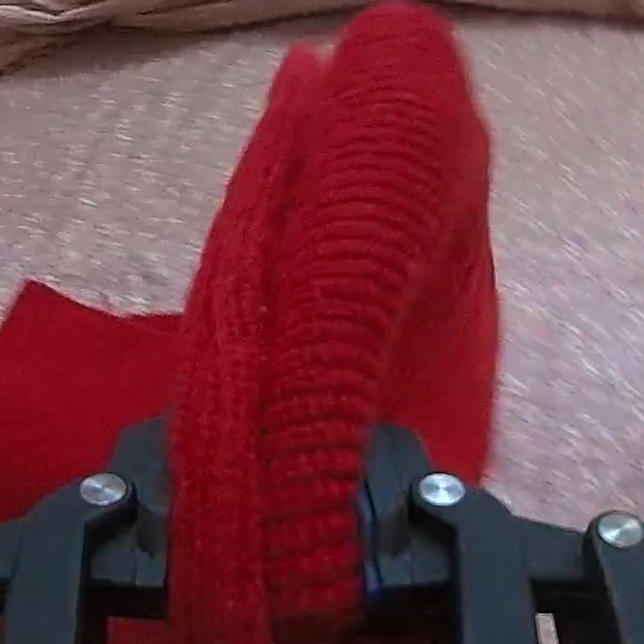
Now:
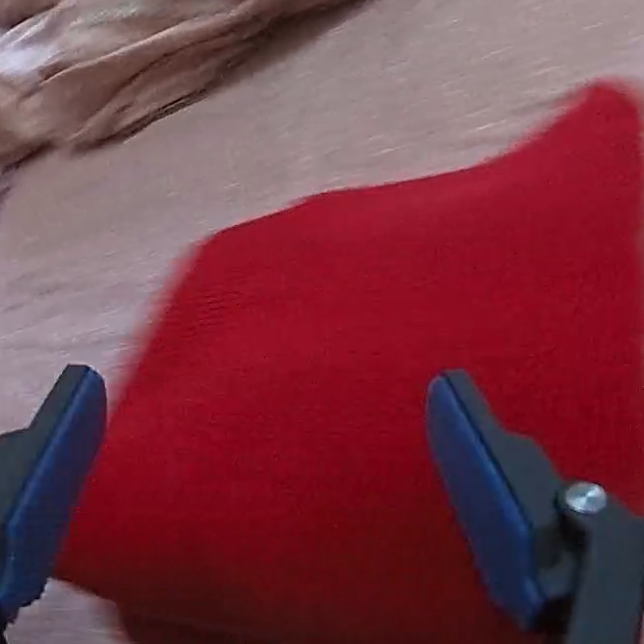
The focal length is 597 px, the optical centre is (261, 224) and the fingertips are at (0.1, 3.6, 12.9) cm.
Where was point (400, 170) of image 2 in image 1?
[167, 245]
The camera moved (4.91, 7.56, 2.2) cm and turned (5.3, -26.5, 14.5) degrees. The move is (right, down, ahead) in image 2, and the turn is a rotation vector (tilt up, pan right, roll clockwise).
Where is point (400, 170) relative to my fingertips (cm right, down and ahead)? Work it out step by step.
Same point in image 1: (167, 245)
Lens distortion: small
Corrected for the turn = (167, 245) rotated by (-5.3, 26.5, -14.5) degrees = (464, 290)
Shift in y = 290 - 170 = 120 px
Pixels from centre = 290 - 224 = 66 px
Depth = (focal length * move down - pixels from centre * move ahead) / shift = (597 * 7.56 - 66 * 2.2) / 120 = (4513.32 - 145.2) / 120 = 4368.12 / 120 = 36.4 cm
Right of the camera ≈ 8.6 cm
Down from the camera ≈ -3.4 cm
From the fingertips = (right, down, depth) - fingertips = (8.6, -3.4, 36.4) - (0.1, 3.6, 12.9) = (8.5, -7.0, 23.5) cm
Between the fingers? no
